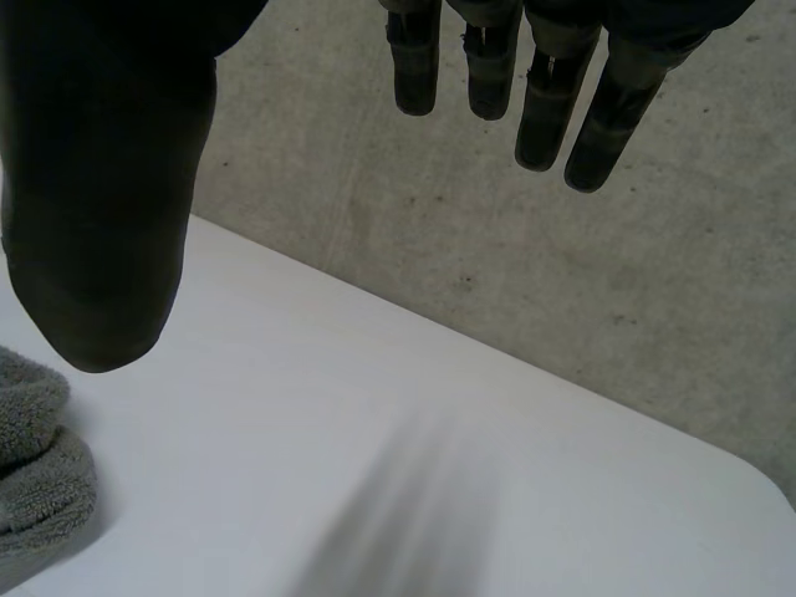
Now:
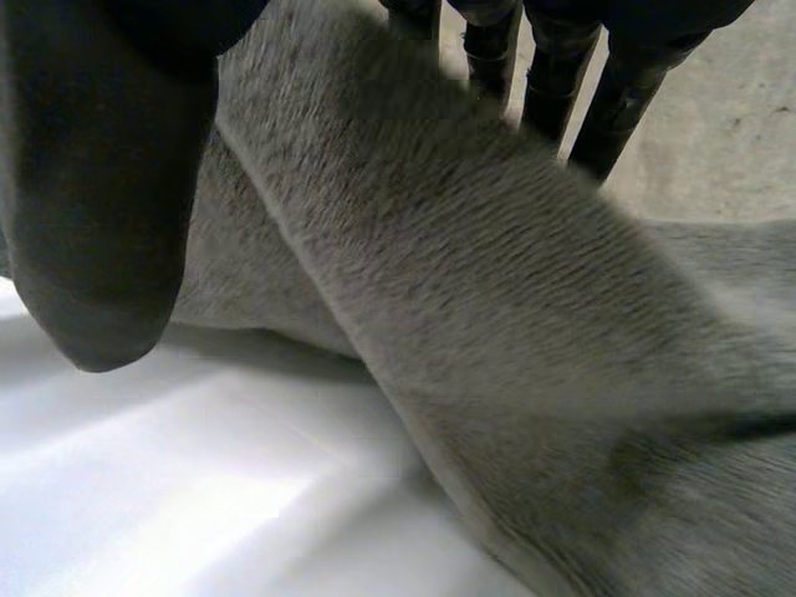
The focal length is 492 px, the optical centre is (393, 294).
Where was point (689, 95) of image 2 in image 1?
[384, 171]
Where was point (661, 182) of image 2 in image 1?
[361, 234]
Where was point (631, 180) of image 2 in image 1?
[341, 228]
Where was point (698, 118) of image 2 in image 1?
[388, 191]
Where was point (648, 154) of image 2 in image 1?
[354, 210]
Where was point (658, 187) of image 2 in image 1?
[359, 237]
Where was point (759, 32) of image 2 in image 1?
[428, 138]
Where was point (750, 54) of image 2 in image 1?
[422, 152]
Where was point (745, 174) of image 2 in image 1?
[415, 241]
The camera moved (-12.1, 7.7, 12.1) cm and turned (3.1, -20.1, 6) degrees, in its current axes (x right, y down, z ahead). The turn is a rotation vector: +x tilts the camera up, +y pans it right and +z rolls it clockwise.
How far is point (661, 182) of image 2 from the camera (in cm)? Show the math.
Same point in image 1: (361, 234)
Lens distortion: small
With the camera's turn undone = (361, 234) rotated by (-3.1, 20.1, -6) degrees = (532, 254)
Shift in x = 532 − 661 = -129 px
Pixels from centre = 532 − 393 = 139 px
Depth = (focal length × move right − pixels from centre × move ahead) / shift = (492 × (-12.1) − 139 × 12.1) / (-129) = (-5953.2 − 1681.9) / (-129) = -7635.1 / (-129) = 59.2 cm
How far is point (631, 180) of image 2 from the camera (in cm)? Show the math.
Same point in image 1: (341, 228)
Lens distortion: small
With the camera's turn undone = (341, 228) rotated by (-3.1, 20.1, -6) degrees = (510, 251)
Shift in x = 510 − 631 = -121 px
Pixels from centre = 510 − 393 = 117 px
Depth = (focal length × move right − pixels from centre × move ahead) / shift = (492 × (-12.1) − 117 × 12.1) / (-121) = (-5953.2 − 1415.7) / (-121) = -7368.9 / (-121) = 60.9 cm
